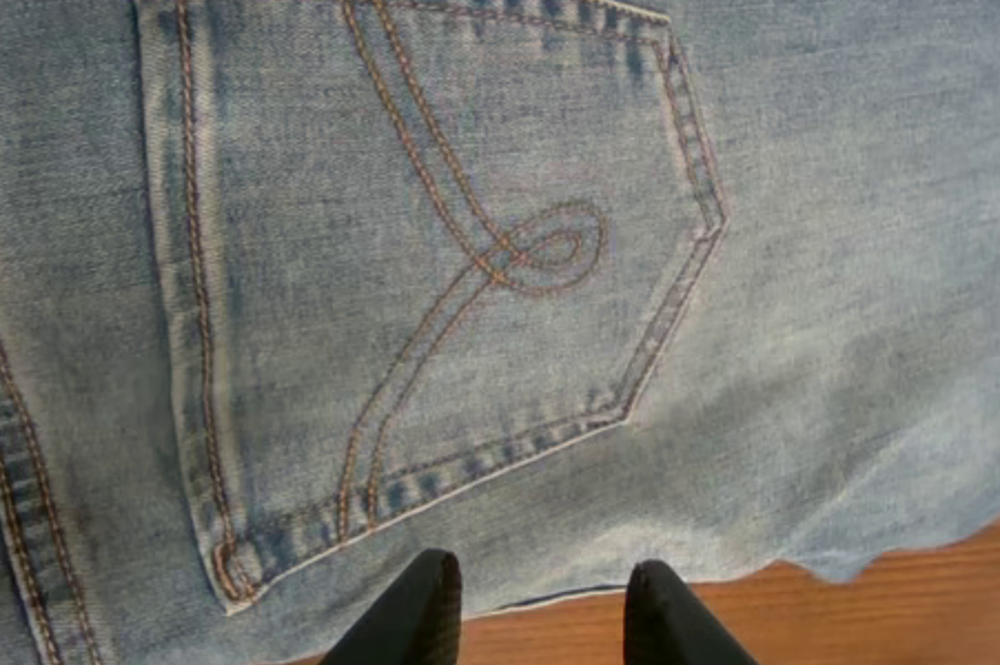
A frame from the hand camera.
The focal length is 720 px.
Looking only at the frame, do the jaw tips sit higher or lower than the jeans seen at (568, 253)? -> Lower.
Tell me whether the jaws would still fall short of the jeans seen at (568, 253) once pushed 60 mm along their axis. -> Yes.
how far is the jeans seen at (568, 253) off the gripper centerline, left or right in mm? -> 7 mm to the right.
